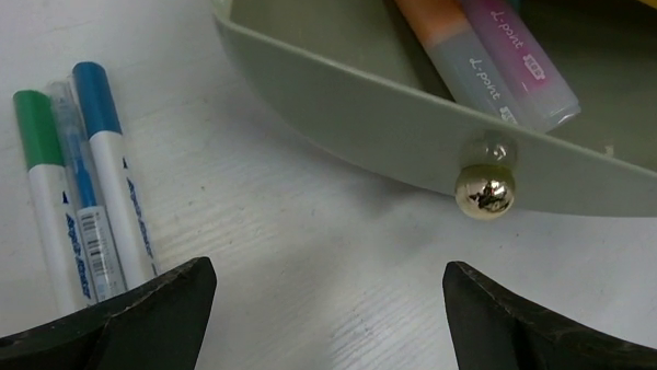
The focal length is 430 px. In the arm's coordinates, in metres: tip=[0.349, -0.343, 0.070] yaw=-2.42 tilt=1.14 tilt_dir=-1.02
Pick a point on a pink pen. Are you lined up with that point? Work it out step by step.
Pink pen: at (533, 80)
Where the gripper would land if it went straight down: (289, 282)
Gap right in the picture ≈ 0.091 m
Gap up in the picture ≈ 0.087 m
Picture right, in the arm's axes = (cos(yaw), sin(yaw)) = (cos(-2.42), sin(-2.42)) = (-0.751, -0.661)
Picture up, in the arm's axes = (-sin(yaw), cos(yaw)) = (0.661, -0.751)
Move = gap right × picture right + gap up × picture up = 0.091 × (-0.751, -0.661) + 0.087 × (0.661, -0.751) = (-0.011, -0.125) m
Goal = tip + move = (0.349, -0.343) + (-0.011, -0.125) = (0.338, -0.468) m
Distance to move = √((-0.011)² + (-0.125)²) = 0.125 m
Lined up (within 0.02 m)? 0.125 ≥ 0.02, so no
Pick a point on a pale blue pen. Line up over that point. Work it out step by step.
Pale blue pen: at (93, 222)
Where the gripper would land if it went straight down: (289, 282)
Gap right in the picture ≈ -0.082 m
Gap up in the picture ≈ 0.019 m
Picture right, in the arm's axes = (cos(yaw), sin(yaw)) = (cos(-2.42), sin(-2.42)) = (-0.751, -0.661)
Picture up, in the arm's axes = (-sin(yaw), cos(yaw)) = (0.661, -0.751)
Move = gap right × picture right + gap up × picture up = -0.082 × (-0.751, -0.661) + 0.019 × (0.661, -0.751) = (0.074, 0.040) m
Goal = tip + move = (0.349, -0.343) + (0.074, 0.040) = (0.423, -0.303) m
Distance to move = √(0.074² + 0.040²) = 0.084 m
Already lined up (within 0.02 m)? 0.084 ≥ 0.02, so no
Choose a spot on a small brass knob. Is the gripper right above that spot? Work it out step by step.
Small brass knob: at (485, 187)
Where the gripper would land if it went straight down: (289, 282)
Gap right in the picture ≈ 0.057 m
Gap up in the picture ≈ 0.032 m
Picture right, in the arm's axes = (cos(yaw), sin(yaw)) = (cos(-2.42), sin(-2.42)) = (-0.751, -0.661)
Picture up, in the arm's axes = (-sin(yaw), cos(yaw)) = (0.661, -0.751)
Move = gap right × picture right + gap up × picture up = 0.057 × (-0.751, -0.661) + 0.032 × (0.661, -0.751) = (-0.022, -0.062) m
Goal = tip + move = (0.349, -0.343) + (-0.022, -0.062) = (0.327, -0.405) m
Distance to move = √((-0.022)² + (-0.062)²) = 0.066 m
Lined up (within 0.02 m)? 0.066 ≥ 0.02, so no
